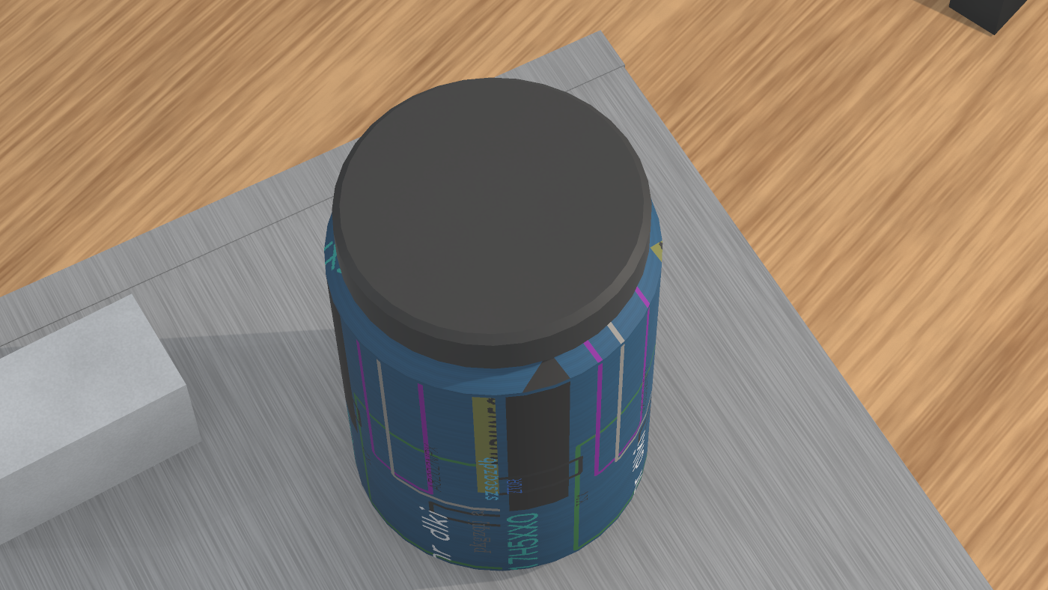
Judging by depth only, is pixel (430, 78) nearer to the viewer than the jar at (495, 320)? No.
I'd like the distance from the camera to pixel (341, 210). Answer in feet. 1.8
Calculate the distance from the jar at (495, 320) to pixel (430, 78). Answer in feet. 4.8
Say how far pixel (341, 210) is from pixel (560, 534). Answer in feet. 0.4
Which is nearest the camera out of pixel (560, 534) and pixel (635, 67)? pixel (560, 534)
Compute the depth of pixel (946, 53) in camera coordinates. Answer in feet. 6.6
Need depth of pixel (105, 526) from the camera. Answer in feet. 2.2
